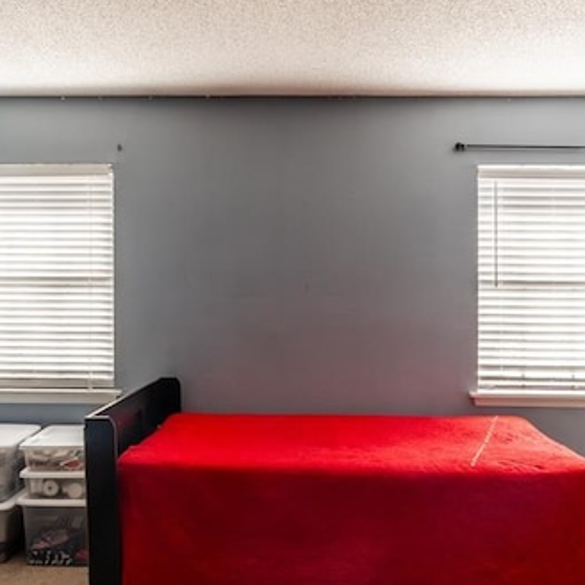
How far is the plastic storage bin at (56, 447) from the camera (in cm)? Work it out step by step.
Endpoints: (20, 447), (84, 447)
Physical size ~ 34.2 cm
Size in the image = 84 - 20 = 64 px
Focal length ~ 580 px
Distance = focal length * physical size / size in the image = 580 * 34.2 / 64 = 309.9 cm
